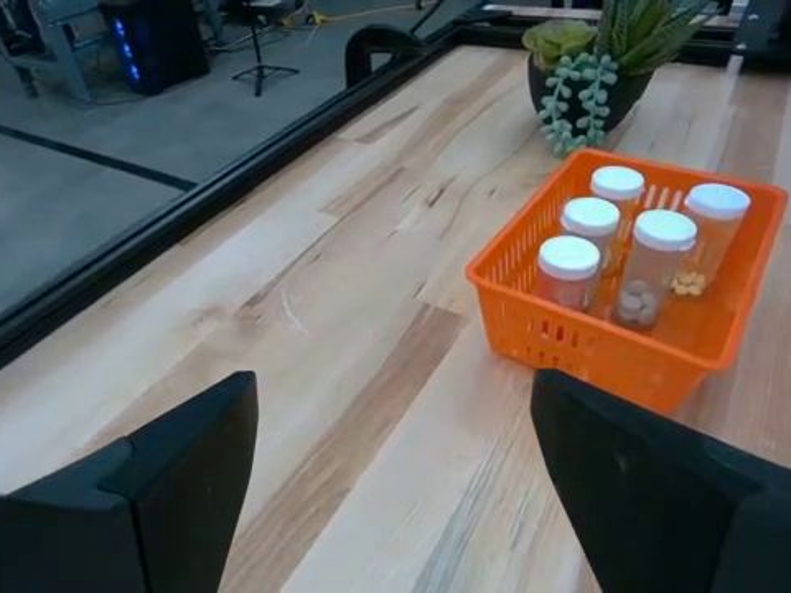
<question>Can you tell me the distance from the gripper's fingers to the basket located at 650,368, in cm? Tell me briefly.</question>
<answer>About 15.8 cm straight-line.</answer>
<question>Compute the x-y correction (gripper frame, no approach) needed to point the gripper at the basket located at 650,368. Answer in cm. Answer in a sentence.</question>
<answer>You'd move 11.3 cm to the right and 4.5 cm down.</answer>
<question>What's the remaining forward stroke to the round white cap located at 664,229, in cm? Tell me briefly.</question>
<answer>15.2 cm from the fingertips.</answer>
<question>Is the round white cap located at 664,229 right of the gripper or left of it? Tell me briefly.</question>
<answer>Right, I think.</answer>
